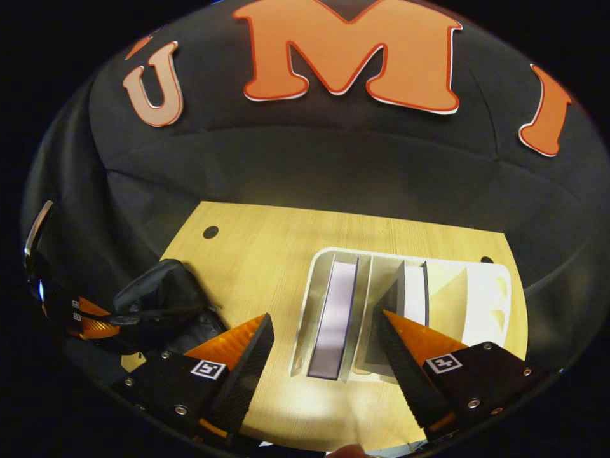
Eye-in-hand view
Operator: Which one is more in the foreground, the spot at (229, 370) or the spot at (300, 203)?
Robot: The spot at (229, 370)
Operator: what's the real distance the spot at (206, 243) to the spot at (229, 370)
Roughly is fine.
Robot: Around 60 centimetres
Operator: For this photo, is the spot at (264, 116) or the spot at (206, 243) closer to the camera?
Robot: The spot at (264, 116)
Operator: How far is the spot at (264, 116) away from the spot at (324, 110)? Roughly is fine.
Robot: Around 12 centimetres
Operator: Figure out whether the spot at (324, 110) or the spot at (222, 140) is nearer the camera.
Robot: The spot at (324, 110)
